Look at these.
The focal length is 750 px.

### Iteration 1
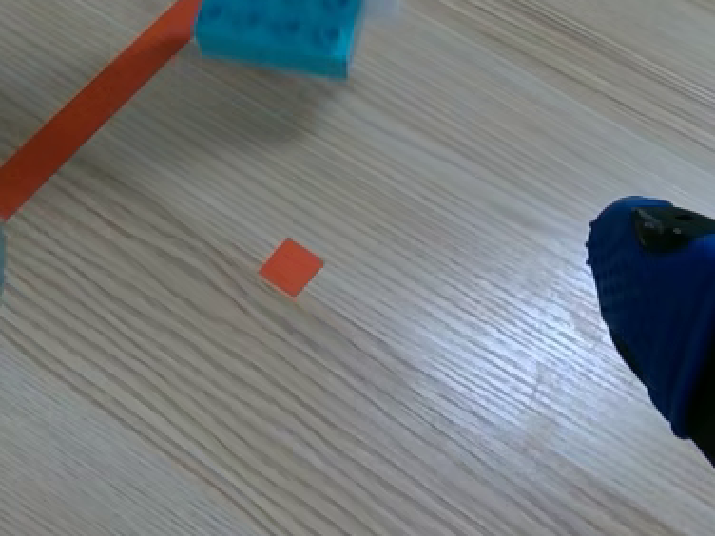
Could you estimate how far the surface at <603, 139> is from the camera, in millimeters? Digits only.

349

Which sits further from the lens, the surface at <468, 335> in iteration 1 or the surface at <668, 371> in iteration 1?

surface at <468, 335> in iteration 1


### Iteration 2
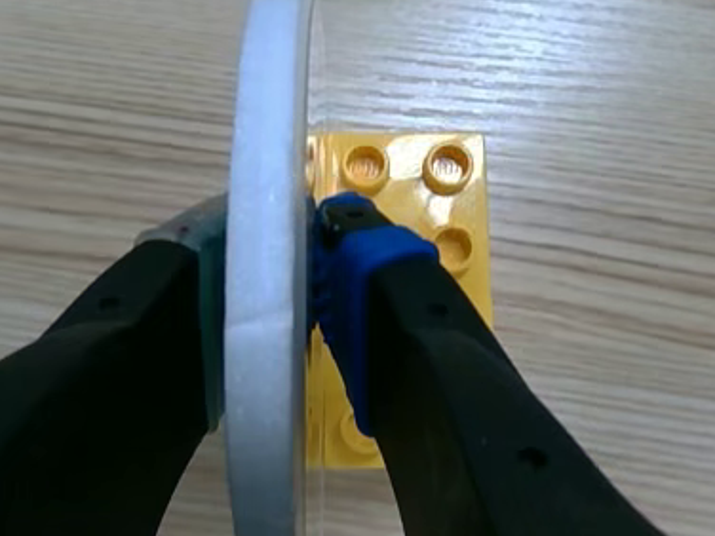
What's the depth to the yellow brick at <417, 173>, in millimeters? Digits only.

146

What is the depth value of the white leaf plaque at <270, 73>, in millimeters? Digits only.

87

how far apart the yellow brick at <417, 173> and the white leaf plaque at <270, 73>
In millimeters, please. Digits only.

63


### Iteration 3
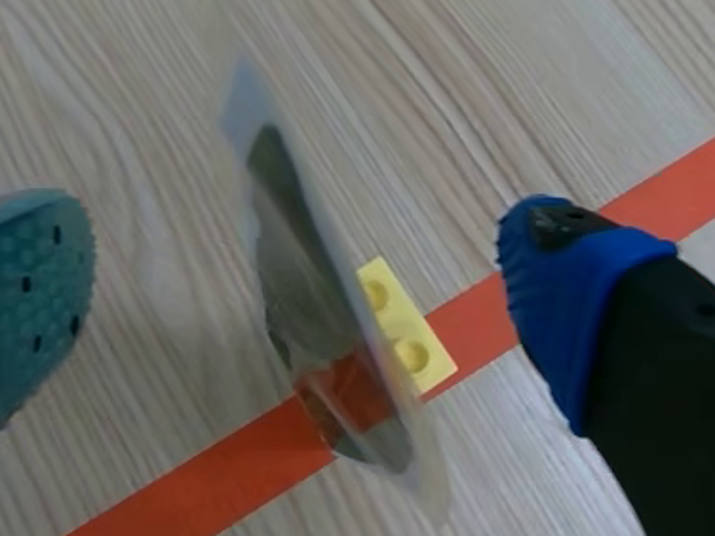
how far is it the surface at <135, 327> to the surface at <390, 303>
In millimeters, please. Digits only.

72

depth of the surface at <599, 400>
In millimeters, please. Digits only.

109

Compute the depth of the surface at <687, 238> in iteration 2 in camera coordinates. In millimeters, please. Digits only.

178

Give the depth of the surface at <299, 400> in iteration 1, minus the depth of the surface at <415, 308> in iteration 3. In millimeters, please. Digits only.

76

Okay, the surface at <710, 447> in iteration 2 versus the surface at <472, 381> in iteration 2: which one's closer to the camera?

surface at <472, 381> in iteration 2

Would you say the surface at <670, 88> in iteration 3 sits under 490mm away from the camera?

Yes

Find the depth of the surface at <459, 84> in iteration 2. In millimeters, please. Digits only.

179

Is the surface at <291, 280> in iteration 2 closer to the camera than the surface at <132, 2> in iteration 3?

Yes

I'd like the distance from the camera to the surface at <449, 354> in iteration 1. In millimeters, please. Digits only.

301

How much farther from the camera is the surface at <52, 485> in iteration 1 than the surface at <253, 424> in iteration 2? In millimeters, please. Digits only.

187

